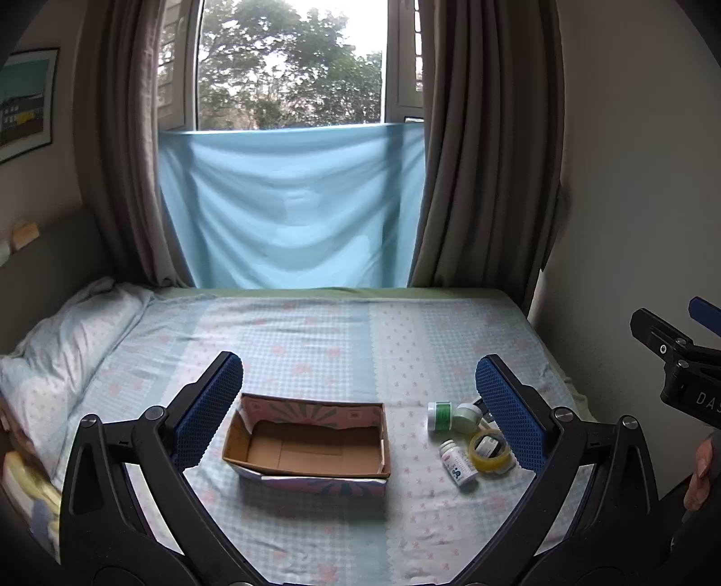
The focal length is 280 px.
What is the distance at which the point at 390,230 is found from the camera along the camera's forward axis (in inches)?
44.05

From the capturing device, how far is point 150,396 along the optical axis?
575 millimetres

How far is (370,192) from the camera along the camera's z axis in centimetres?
104.1

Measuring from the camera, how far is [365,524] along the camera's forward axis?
0.403m

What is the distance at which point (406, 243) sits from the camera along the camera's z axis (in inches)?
45.00

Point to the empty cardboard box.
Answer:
(311, 444)

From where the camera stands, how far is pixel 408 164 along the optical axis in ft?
3.265
